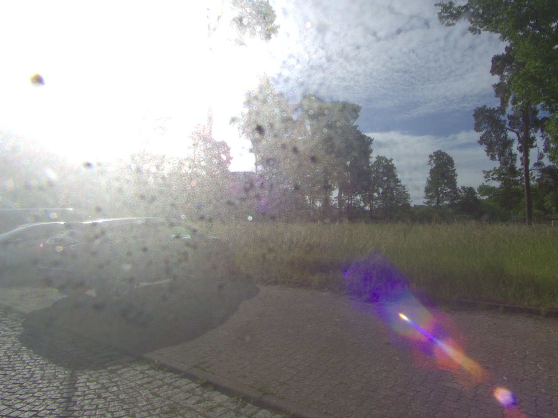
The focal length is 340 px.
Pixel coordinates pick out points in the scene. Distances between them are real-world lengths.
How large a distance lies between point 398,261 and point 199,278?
510 centimetres

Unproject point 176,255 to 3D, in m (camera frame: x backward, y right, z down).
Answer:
(-7.63, -2.23, 0.98)

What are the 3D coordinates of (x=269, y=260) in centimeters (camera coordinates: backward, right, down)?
(-947, -27, 138)

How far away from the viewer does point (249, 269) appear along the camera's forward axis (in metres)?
9.17

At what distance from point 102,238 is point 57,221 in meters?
7.04

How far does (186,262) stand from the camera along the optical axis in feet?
25.7

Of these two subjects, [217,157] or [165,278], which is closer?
[165,278]

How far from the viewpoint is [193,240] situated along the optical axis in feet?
26.8

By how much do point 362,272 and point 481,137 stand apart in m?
41.1

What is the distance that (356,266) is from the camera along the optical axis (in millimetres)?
7946

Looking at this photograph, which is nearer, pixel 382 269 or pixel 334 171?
pixel 382 269

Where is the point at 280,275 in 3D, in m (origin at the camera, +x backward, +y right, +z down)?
(-8.33, 0.04, 1.57)

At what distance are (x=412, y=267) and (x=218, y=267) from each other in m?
4.64

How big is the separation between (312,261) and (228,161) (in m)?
62.3

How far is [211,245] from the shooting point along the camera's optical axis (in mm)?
8549

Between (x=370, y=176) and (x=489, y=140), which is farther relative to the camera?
(x=370, y=176)

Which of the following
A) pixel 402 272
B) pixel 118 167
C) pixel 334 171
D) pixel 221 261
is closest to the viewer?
pixel 402 272

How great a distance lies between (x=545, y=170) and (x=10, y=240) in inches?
1691

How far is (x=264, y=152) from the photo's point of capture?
5368cm

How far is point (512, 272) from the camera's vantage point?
6.57m

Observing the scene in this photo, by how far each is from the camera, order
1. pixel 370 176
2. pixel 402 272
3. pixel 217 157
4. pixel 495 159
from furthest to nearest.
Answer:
1. pixel 217 157
2. pixel 370 176
3. pixel 495 159
4. pixel 402 272

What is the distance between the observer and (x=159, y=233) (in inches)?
296

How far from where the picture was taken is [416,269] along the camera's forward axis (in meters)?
6.90
